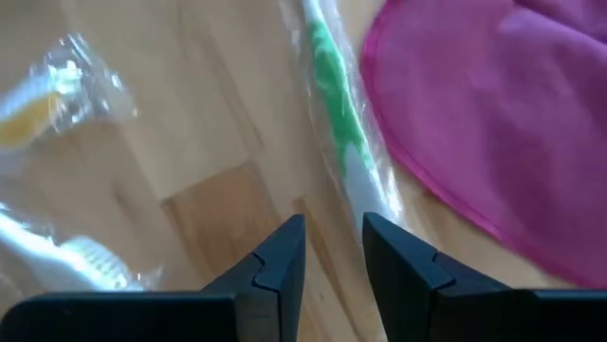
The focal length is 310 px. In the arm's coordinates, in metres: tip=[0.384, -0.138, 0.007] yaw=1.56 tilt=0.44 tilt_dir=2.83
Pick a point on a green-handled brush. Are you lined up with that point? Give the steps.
Green-handled brush: pixel (339, 142)
Going straight down, the gripper lands at: (330, 218)
Gap right in the picture ≈ 0.003 m
Gap up in the picture ≈ 0.030 m
Picture right, in the arm's axes = (cos(yaw), sin(yaw)) = (cos(1.56), sin(1.56)) = (0.011, 1.000)
Picture up, in the arm's axes = (-sin(yaw), cos(yaw)) = (-1.000, 0.011)
Move = gap right × picture right + gap up × picture up = 0.003 × (0.011, 1.000) + 0.030 × (-1.000, 0.011) = (-0.030, 0.003) m
New position = tip + move = (0.384, -0.138) + (-0.030, 0.003) = (0.354, -0.135) m
Length of the move = √((-0.030)² + 0.003²) = 0.030 m
Lined up (within 0.02 m)? 0.030 ≥ 0.02, so no
